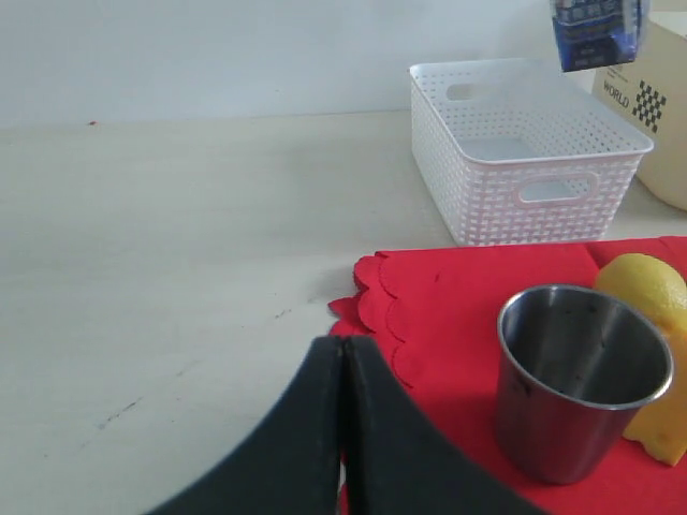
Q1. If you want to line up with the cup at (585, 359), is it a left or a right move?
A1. right

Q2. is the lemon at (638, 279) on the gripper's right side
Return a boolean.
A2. true

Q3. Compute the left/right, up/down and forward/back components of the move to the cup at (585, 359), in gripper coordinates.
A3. right by 13.1 centimetres / down by 9.4 centimetres / forward by 14.7 centimetres

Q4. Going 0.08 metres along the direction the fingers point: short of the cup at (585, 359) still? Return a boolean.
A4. true

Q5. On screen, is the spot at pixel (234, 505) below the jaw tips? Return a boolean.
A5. true

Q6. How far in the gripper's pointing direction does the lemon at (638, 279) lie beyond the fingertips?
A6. 19.7 centimetres

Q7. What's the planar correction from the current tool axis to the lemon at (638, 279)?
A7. right by 18.1 centimetres / down by 7.0 centimetres

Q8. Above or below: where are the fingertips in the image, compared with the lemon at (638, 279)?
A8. below

